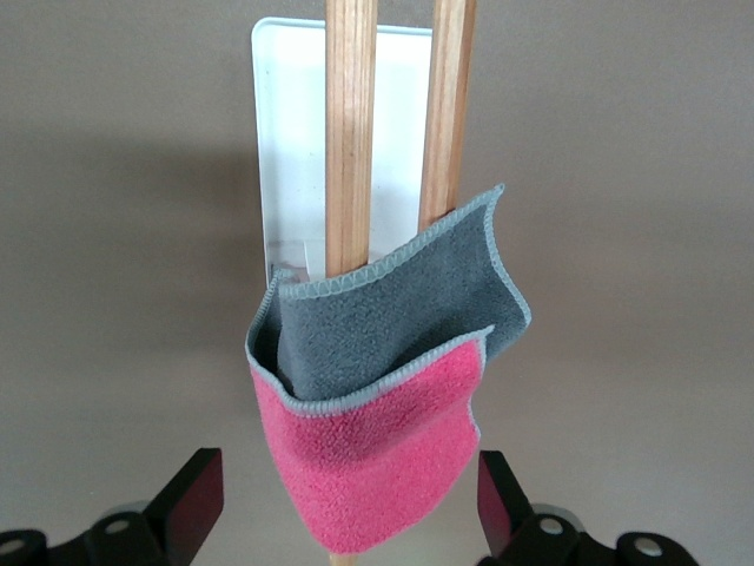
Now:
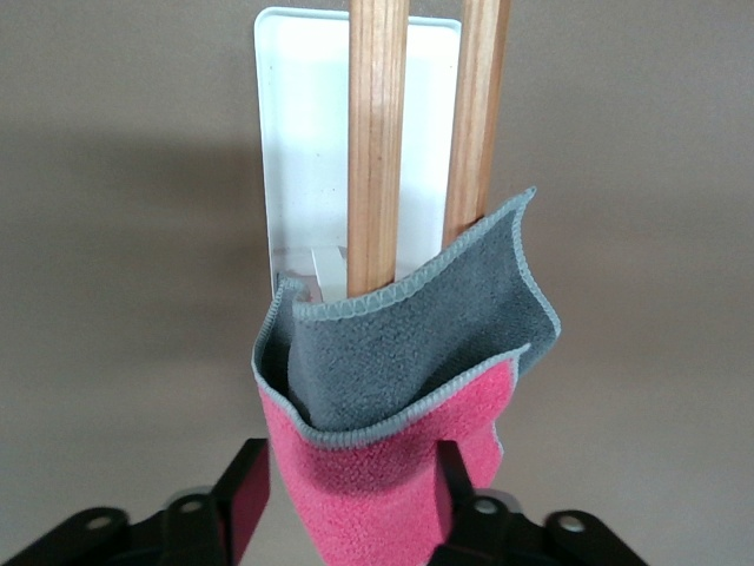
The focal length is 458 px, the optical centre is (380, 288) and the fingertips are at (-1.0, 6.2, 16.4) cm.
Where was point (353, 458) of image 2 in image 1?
[330, 425]
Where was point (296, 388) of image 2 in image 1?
[283, 366]
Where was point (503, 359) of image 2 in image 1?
[469, 339]
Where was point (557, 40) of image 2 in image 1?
[536, 49]
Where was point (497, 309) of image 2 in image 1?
[469, 296]
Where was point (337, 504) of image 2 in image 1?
[316, 468]
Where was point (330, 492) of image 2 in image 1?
[309, 457]
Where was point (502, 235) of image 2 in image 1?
[473, 228]
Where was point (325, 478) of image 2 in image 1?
[305, 443]
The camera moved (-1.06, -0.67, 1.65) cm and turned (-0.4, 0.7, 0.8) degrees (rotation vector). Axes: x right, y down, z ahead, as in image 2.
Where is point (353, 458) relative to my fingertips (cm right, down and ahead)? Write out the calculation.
In image 1: (330, 425)
Lens distortion: small
Without the rotation = (330, 425) rotated by (0.4, -0.7, -0.8) degrees = (326, 422)
Disparity in y = 422 − 458 = -36 px
Pixels from centre = 422 − 288 = 134 px
Depth = (focal length × move down − pixels from centre × move ahead) ÷ disparity = (458 × (-0.67) − 134 × 1.65) ÷ (-36) = (-306.86 − 221.1) ÷ (-36) = -527.96 ÷ (-36) = 14.7 cm
Right of the camera = (x − centre x) × depth ÷ focal length = (353 − 380) × 14.7 ÷ 458 = -0.9 cm
Down from the camera = (y − centre y) × depth ÷ focal length = (458 − 288) × 14.7 ÷ 458 = 5.5 cm
From the fingertips = (right, down, depth) − fingertips = (-0.9, 5.5, 14.7) − (-1.0, 6.2, 16.4) = (0.1, -0.7, -1.7) cm
Is that point where the fingertips would close? yes
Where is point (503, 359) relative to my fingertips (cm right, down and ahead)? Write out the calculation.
In image 1: (469, 339)
Lens distortion: small
Without the rotation = (469, 339) rotated by (0.4, -0.7, -0.8) degrees = (464, 334)
Disparity in x = 464 − 503 = -39 px
Pixels from centre = 464 − 380 = 84 px
Depth = (focal length × move right − pixels from centre × move ahead) ÷ disparity = (458 × (-1.06) − 84 × 1.65) ÷ (-39) = (-485.48 − 138.6) ÷ (-39) = -624.08 ÷ (-39) = 16.0 cm
Right of the camera = (x − centre x) × depth ÷ focal length = (503 − 380) × 16.0 ÷ 458 = 4.3 cm
Down from the camera = (y − centre y) × depth ÷ focal length = (359 − 288) × 16.0 ÷ 458 = 2.5 cm
From the fingertips = (right, down, depth) − fingertips = (4.3, 2.5, 16.0) − (-1.0, 6.2, 16.4) = (5.3, -3.7, -0.4) cm
Is that point where the fingertips would close? no
